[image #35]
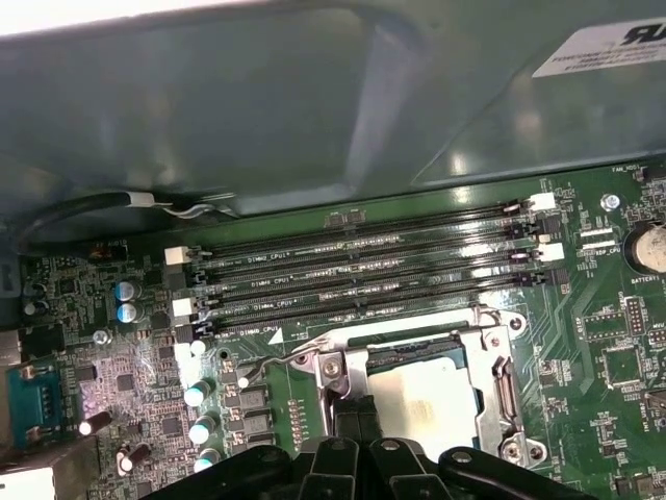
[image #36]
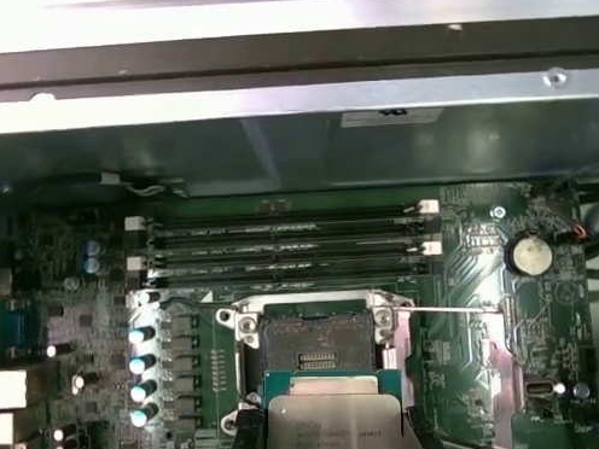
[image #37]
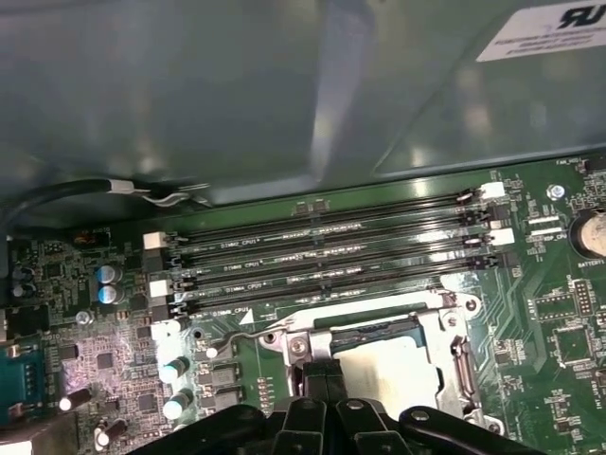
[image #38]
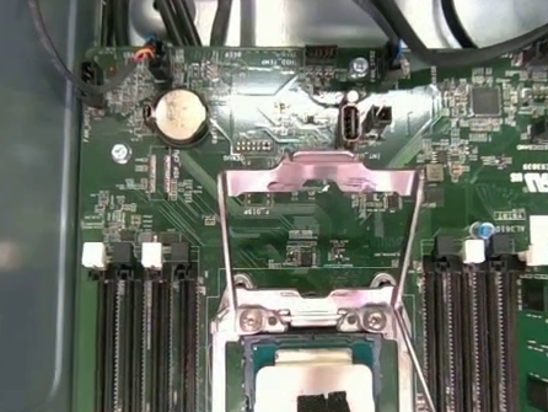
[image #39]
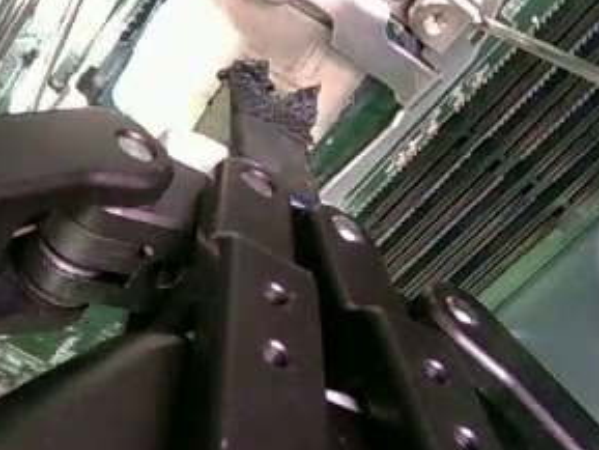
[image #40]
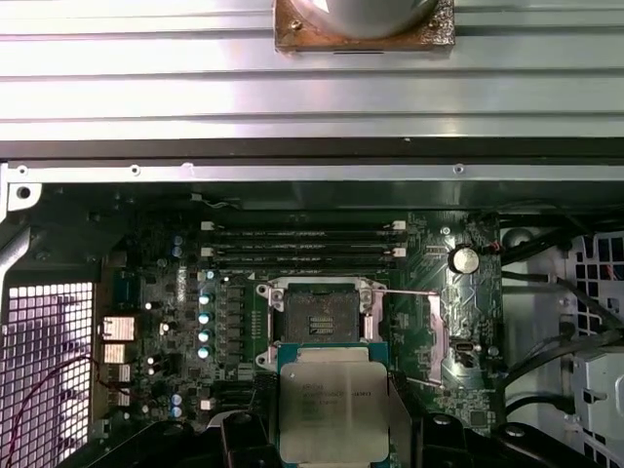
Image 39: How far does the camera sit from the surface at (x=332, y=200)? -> 0.194m
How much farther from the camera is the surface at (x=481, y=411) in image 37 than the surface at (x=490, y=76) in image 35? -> 0.087m
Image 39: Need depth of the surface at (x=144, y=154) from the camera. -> 0.114m
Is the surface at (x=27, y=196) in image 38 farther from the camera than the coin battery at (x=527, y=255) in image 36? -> no
